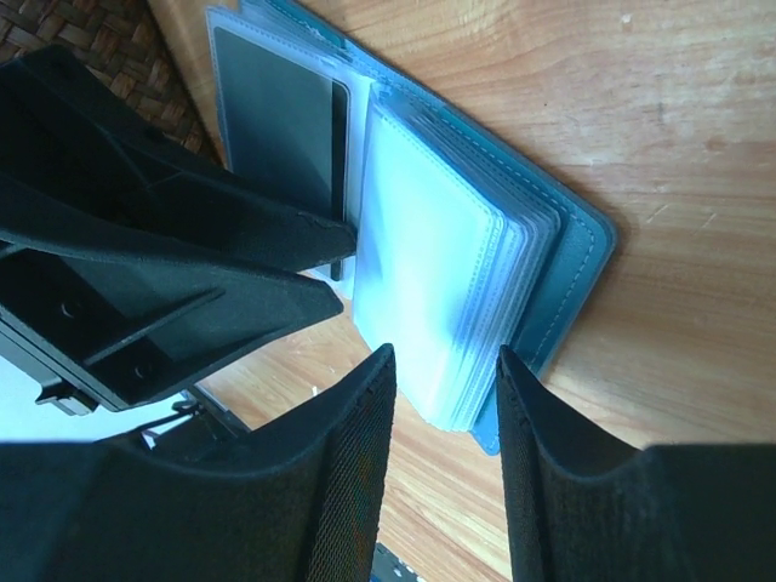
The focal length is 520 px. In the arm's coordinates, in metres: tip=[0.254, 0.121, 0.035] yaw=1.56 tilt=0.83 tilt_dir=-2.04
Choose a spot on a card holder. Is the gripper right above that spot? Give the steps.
Card holder: pixel (561, 227)
Spot straight below the gripper: (454, 350)
Gap right in the picture ≈ 0.024 m
Gap up in the picture ≈ 0.043 m
Picture right, in the arm's axes = (cos(yaw), sin(yaw)) = (cos(1.56), sin(1.56)) = (0.011, 1.000)
Picture up, in the arm's axes = (-sin(yaw), cos(yaw)) = (-1.000, 0.011)
Move = gap right * picture right + gap up * picture up = 0.024 * (0.011, 1.000) + 0.043 * (-1.000, 0.011) = (-0.043, 0.024) m
Target = tip + move = (0.254, 0.121) + (-0.043, 0.024) = (0.211, 0.145) m
Distance to move = sqrt((-0.043)^2 + 0.024^2) = 0.049 m
Lined up (within 0.02 m)? 0.049 >= 0.02, so no
